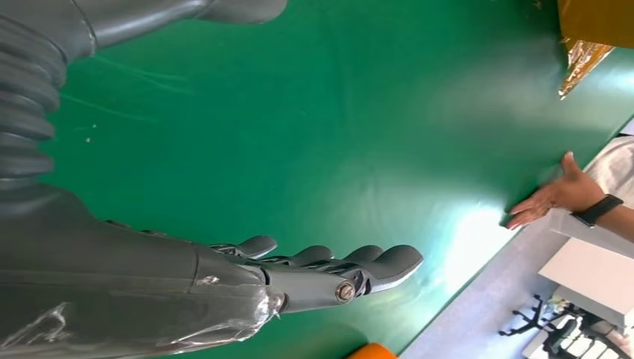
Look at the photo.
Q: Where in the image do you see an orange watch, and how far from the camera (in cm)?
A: no orange watch visible
